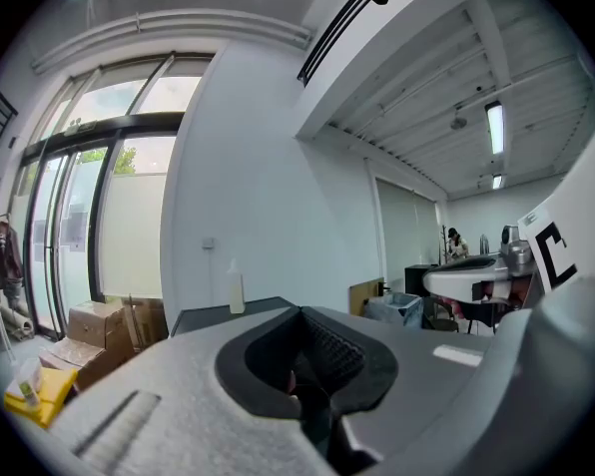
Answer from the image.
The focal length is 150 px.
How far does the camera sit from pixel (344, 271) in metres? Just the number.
1.52

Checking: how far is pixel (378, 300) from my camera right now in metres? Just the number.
1.50

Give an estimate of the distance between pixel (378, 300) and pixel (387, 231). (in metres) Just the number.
1.17

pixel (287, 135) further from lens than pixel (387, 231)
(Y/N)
N

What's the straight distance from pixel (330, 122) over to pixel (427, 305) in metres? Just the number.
2.56

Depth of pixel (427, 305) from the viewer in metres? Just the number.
1.45

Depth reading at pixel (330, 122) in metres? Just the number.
1.49

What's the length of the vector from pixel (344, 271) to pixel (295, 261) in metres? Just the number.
0.58

